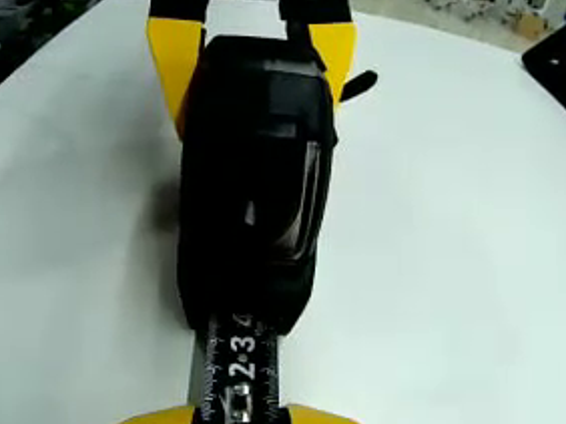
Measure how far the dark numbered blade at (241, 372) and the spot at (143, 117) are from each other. 18.4 cm.
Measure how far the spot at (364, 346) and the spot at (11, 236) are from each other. 16.3 cm.
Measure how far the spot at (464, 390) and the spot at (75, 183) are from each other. 20.5 cm.
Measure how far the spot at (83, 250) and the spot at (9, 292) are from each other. 3.9 cm.
